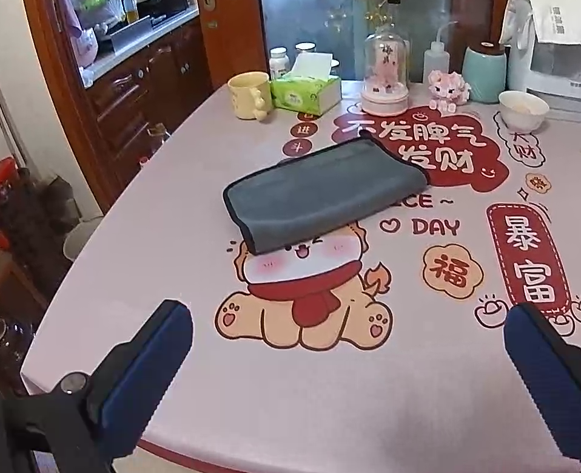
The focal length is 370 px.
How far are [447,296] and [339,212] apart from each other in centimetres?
19.4

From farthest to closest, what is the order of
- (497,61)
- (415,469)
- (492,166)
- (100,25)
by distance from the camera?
(100,25), (497,61), (492,166), (415,469)

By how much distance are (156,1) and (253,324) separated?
6.941 feet

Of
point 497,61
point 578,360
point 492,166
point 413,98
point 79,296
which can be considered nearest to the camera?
point 578,360

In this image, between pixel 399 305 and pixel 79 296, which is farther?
pixel 79 296

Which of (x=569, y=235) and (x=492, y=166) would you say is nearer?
(x=569, y=235)

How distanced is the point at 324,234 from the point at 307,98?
0.372 meters

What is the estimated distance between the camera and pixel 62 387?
0.234 feet

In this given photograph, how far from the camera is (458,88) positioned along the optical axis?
705 millimetres

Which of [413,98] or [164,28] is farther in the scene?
[164,28]

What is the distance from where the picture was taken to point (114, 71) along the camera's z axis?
57.15 inches

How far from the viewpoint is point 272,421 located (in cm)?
35.0

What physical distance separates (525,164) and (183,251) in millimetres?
606

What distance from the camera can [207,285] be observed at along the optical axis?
1.596 ft

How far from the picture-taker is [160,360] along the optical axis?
3.71 inches

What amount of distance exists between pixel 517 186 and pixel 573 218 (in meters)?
0.115

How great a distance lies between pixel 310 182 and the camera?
597 millimetres

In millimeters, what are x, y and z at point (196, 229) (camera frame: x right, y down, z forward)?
(-147, -8, 567)

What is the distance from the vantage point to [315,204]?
550 millimetres

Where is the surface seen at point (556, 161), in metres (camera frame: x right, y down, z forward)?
(0.504, -0.134, 0.570)

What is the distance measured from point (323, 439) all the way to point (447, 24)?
0.859 metres

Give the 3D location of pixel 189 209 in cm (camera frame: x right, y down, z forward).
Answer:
(-16.9, -4.3, 60.6)

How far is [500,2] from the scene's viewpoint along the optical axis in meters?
0.666
